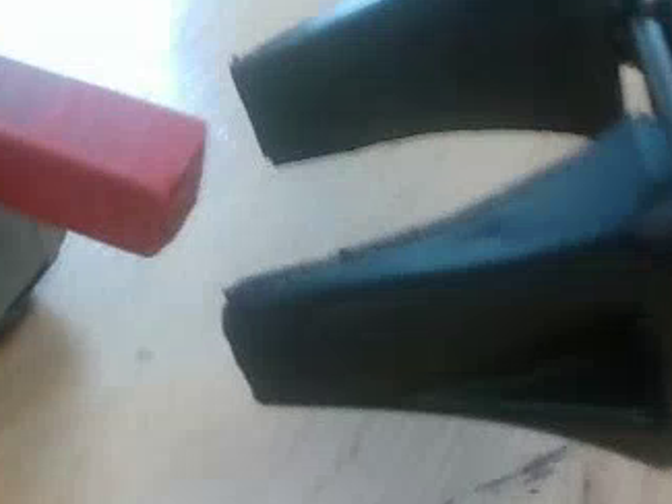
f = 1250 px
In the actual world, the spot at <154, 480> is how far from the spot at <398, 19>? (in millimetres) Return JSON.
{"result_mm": 160}
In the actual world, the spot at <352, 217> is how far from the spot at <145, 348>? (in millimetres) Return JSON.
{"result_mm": 92}
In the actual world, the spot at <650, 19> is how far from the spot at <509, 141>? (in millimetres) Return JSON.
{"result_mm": 276}
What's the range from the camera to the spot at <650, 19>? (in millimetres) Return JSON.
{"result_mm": 195}
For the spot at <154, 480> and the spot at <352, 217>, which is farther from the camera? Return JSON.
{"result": "spot at <352, 217>"}
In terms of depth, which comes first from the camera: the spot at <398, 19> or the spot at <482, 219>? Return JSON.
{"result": "spot at <482, 219>"}
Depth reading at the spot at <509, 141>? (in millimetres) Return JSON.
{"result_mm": 471}
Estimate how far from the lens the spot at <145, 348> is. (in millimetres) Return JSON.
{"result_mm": 376}
